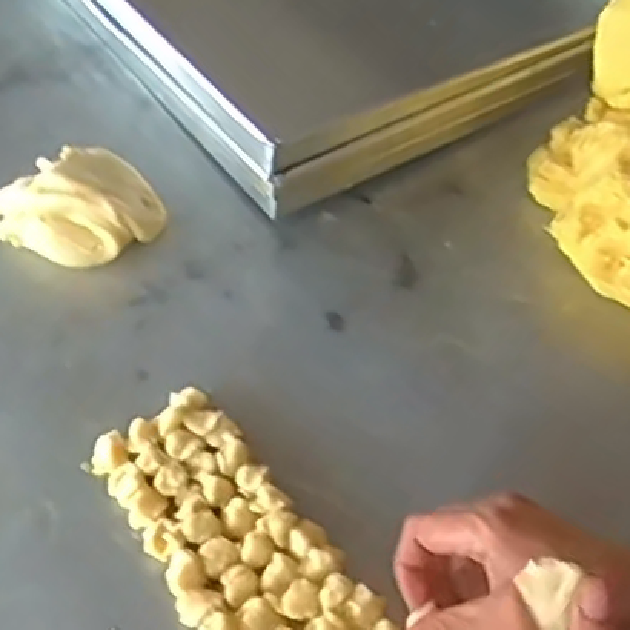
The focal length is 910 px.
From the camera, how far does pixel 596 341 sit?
628 mm

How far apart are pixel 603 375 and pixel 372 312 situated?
0.155m

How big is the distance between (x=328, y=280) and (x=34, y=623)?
0.293 metres

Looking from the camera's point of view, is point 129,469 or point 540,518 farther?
point 129,469

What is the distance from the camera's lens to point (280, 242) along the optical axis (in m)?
0.680

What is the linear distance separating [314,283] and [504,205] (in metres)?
0.174

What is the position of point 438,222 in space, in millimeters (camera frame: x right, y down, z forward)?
(94, -72, 699)

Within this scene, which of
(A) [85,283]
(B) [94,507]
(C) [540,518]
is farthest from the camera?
(A) [85,283]

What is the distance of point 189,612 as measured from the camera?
1.619 ft

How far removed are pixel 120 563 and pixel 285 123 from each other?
2.099ft

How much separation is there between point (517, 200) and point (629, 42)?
0.141 metres

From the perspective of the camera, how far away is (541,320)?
0.643m

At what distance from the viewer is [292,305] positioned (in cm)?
64.1

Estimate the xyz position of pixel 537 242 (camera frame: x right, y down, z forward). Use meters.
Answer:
(0.164, -0.055, 0.683)

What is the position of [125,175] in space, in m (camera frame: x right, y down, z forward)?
(-0.138, -0.101, 0.650)

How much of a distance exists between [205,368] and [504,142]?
0.307 meters

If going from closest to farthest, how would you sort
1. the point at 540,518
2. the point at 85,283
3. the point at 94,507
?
the point at 540,518 → the point at 94,507 → the point at 85,283

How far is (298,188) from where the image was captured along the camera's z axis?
0.698 metres

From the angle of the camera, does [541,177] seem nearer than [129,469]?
No

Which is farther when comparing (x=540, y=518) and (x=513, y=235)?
(x=513, y=235)

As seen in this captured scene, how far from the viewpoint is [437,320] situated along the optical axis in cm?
63.6

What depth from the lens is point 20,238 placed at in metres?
0.656

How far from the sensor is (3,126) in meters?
0.753
